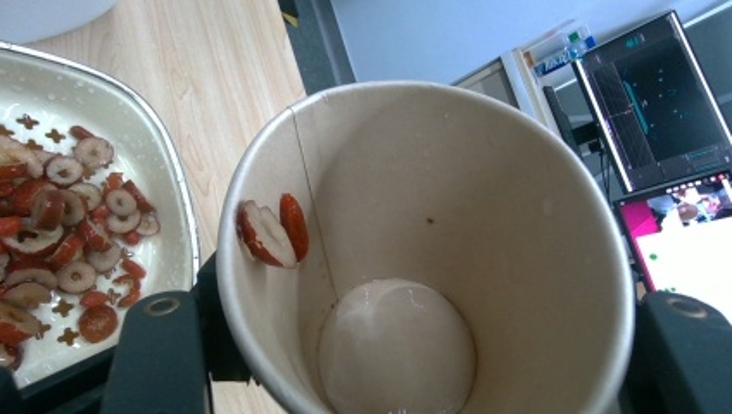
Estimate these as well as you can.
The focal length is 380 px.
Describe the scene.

A pale paper cup, seen from above, has a couple of reddish dried fruit pieces stuck to its inner wall. To the left, a light-coloured basket with cut-out holes holds many more red pieces and ring slices on a wooden table. Computer screens are visible on the right, and dark gripper parts show at the bottom.

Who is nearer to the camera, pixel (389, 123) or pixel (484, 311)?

pixel (389, 123)

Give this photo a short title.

Dried fruit pieces in a paper cup

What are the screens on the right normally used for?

Displaying computer output

